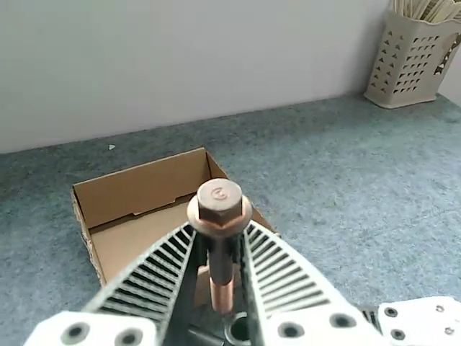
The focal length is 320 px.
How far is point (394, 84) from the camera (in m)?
0.595
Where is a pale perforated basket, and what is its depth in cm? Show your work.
Position in the image: (416, 60)
Endpoints: (401, 106), (425, 21)
Size in pixels = sqrt((425 - 401)^2 + (106 - 21)^2) = 88 px
True size ≈ 15.7 cm
Depth = focal length * true size / size in pixels = 320 * 15.7 / 88 = 57.1 cm
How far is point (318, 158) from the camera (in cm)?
47.8
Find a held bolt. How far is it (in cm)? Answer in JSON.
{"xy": [220, 206], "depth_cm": 11.0}
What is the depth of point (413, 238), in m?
0.368
